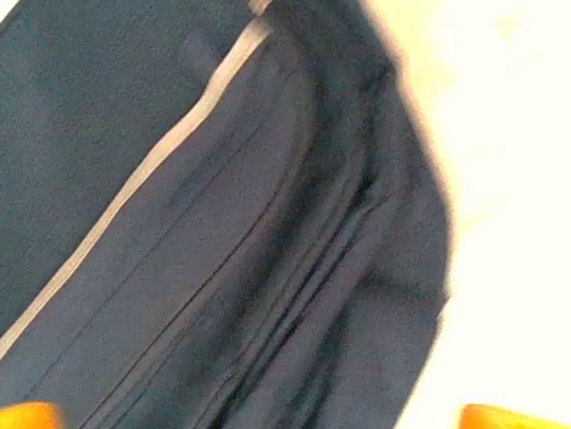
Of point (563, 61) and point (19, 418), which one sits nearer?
point (19, 418)

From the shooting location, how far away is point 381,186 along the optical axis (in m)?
0.213

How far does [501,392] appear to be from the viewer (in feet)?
0.806

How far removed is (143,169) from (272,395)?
0.321 feet

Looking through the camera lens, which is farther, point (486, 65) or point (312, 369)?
point (486, 65)

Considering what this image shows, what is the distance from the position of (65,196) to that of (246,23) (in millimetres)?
100

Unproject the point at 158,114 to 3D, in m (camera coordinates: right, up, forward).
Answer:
(-0.051, 0.040, 0.224)

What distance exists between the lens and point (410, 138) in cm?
22.4

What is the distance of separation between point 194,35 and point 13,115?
85 mm

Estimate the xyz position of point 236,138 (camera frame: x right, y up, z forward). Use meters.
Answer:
(-0.019, 0.029, 0.217)

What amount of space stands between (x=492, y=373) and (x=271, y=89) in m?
0.153

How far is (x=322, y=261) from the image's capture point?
8.23 inches

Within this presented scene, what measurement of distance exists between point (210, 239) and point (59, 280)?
6.1cm

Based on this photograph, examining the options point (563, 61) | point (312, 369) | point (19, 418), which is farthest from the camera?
point (563, 61)

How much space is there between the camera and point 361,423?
0.202 m

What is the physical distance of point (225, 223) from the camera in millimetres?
212

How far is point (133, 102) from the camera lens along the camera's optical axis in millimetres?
227

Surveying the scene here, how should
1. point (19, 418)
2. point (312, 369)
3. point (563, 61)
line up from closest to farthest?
1. point (19, 418)
2. point (312, 369)
3. point (563, 61)

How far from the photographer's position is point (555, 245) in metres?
0.252

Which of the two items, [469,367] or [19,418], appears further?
[469,367]

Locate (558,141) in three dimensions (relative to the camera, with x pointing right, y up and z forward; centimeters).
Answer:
(12.2, 3.2, 25.9)

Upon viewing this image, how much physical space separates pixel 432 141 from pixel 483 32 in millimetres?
58

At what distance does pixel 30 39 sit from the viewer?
0.241 m
